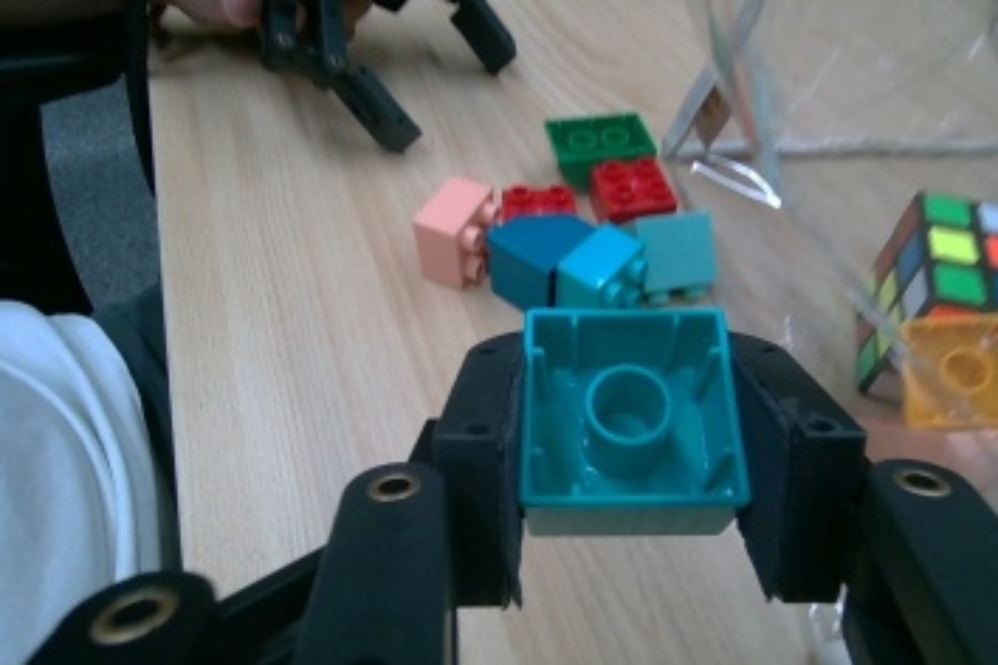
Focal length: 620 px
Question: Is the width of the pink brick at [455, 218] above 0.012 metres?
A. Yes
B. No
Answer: A.

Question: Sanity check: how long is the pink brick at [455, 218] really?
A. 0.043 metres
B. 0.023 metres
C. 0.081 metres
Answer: A.

